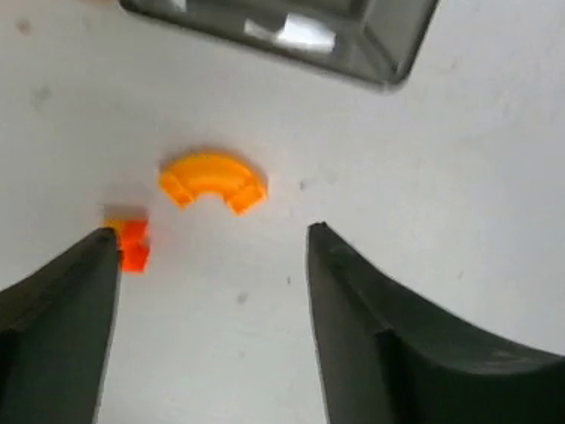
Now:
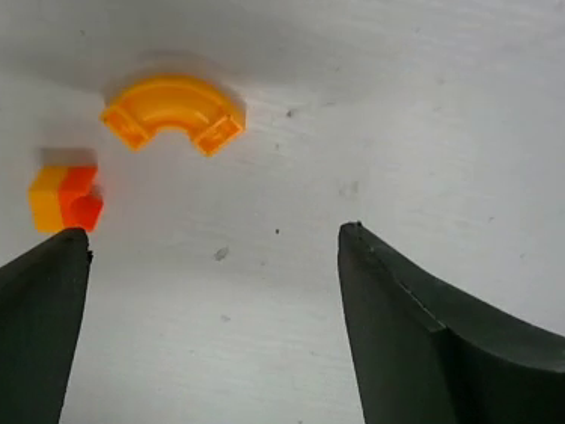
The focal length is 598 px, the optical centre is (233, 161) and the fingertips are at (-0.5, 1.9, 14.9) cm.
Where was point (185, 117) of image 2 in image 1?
[221, 185]
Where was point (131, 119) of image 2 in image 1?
[180, 184]
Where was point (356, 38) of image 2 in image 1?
[353, 132]
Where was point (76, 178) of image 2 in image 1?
[130, 230]
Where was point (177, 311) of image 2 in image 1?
[204, 348]
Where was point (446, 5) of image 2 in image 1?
[421, 109]
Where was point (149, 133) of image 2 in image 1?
[193, 196]
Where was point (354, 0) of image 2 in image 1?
[352, 106]
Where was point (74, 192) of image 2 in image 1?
[128, 240]
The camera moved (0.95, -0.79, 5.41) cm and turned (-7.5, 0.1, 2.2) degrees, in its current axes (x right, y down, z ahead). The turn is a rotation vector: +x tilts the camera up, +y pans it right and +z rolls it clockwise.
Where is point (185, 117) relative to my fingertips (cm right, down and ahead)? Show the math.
Same point in image 1: (221, 185)
Lens distortion: small
Corrected for the turn = (221, 185) rotated by (7.5, -0.1, -2.2) degrees = (219, 107)
Disparity in x = 219 − 185 = 34 px
Pixels from centre = 219 − 233 = -14 px
Depth = (focal length × move right − pixels from centre × move ahead) ÷ disparity = (598 × 0.95 − (-14) × 5.41) ÷ 34 = (568.1 − (-75.74)) ÷ 34 = 643.84 ÷ 34 = 18.9 cm
Right of the camera = (x − centre x) × depth ÷ focal length = (185 − 233) × 18.9 ÷ 598 = -1.5 cm
Down from the camera = (y − centre y) × depth ÷ focal length = (117 − 161) × 18.9 ÷ 598 = -1.4 cm
Offset = (right, down, depth) − fingertips = (-1.5, -1.4, 18.9) − (-0.5, 1.9, 14.9) = (-1.0, -3.3, 4.0) cm
If I closed now, would that point be between the fingertips? no
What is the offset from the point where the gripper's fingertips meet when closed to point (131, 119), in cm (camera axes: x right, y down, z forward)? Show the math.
Same point in image 1: (180, 184)
Lens distortion: small
Corrected for the turn = (180, 184) rotated by (7.5, -0.1, -2.2) degrees = (178, 108)
Disparity in x = 178 − 131 = 47 px
Pixels from centre = 178 − 233 = -55 px
Depth = (focal length × move right − pixels from centre × move ahead) ÷ disparity = (598 × 0.95 − (-55) × 5.41) ÷ 47 = (568.1 − (-297.55)) ÷ 47 = 865.65 ÷ 47 = 18.4 cm
Right of the camera = (x − centre x) × depth ÷ focal length = (131 − 233) × 18.4 ÷ 598 = -3.1 cm
Down from the camera = (y − centre y) × depth ÷ focal length = (119 − 161) × 18.4 ÷ 598 = -1.3 cm
Offset = (right, down, depth) − fingertips = (-3.1, -1.3, 18.4) − (-0.5, 1.9, 14.9) = (-2.6, -3.2, 3.5) cm
If I closed now, would that point be between the fingertips? no
